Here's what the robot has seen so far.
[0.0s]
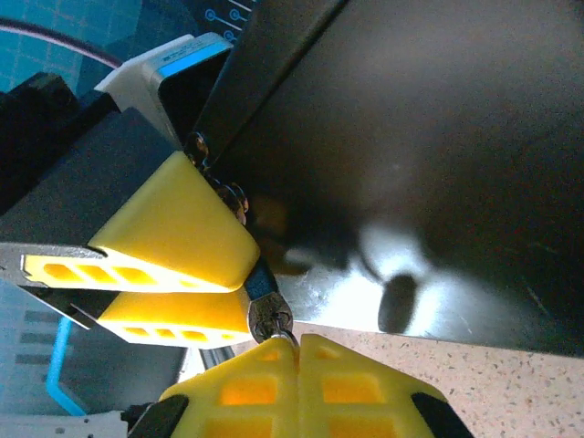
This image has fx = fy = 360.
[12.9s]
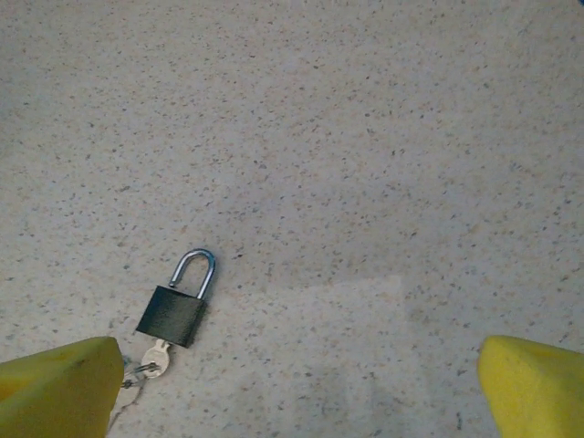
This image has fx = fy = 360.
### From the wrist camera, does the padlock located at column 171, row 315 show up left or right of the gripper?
Left, as far as I can tell.

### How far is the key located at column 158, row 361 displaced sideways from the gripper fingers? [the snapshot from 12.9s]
Something like 0.078 metres left.

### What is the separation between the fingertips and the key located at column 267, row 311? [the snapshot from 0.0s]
Distance is 0.015 metres.

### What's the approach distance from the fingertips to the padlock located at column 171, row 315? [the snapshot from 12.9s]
About 0.091 metres, forward only.

